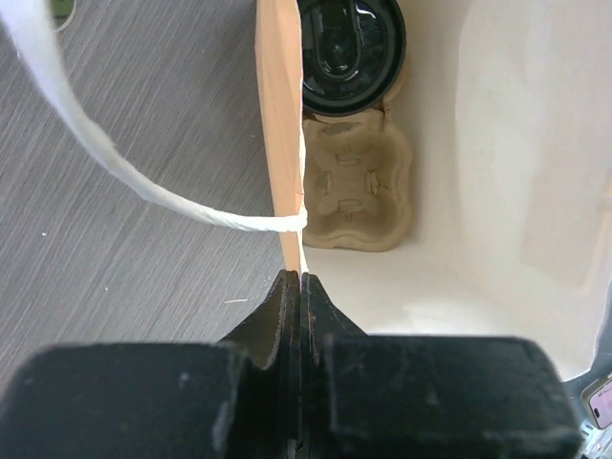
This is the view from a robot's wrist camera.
Let me know the depth of pixel (486, 136). Round it. Reply in plain English.
Along the camera's viewing axis, pixel (486, 136) is 8 inches out.
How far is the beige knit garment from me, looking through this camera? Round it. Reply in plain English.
I can't find the beige knit garment in this picture.
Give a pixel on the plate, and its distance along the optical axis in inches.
This image doesn't seem to have a plate in it.
